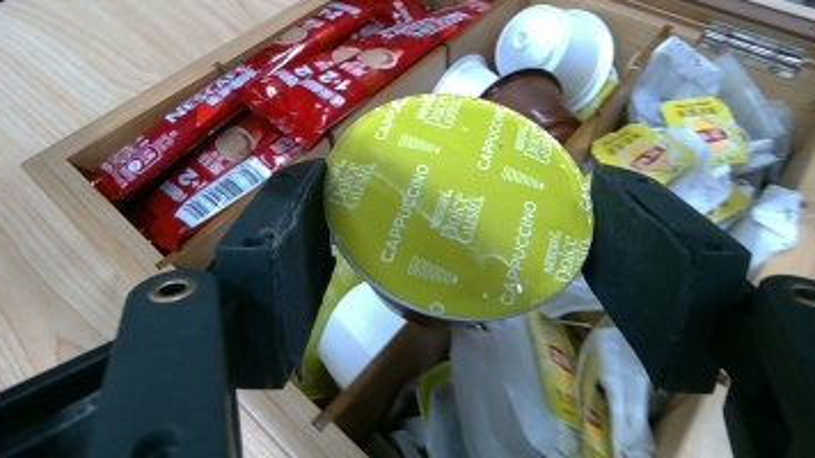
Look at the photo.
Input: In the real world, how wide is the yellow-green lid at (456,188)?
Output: roughly 4 centimetres
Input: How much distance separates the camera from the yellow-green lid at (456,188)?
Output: roughly 8 centimetres
